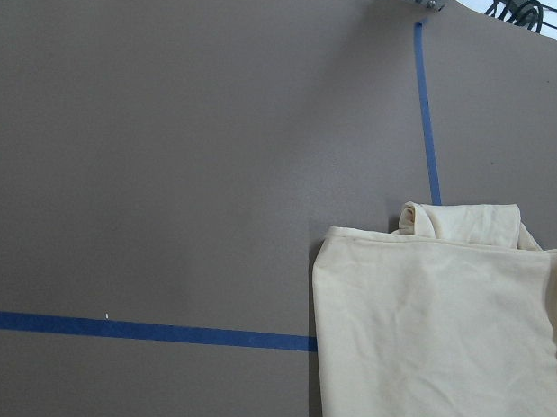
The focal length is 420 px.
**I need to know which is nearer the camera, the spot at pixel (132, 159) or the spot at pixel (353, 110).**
spot at pixel (132, 159)

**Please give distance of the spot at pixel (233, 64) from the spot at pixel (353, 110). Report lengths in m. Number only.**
0.115

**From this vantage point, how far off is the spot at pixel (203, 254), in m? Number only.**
0.292

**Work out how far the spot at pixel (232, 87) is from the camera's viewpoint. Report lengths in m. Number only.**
0.353

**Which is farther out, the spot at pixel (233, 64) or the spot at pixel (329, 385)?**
spot at pixel (233, 64)

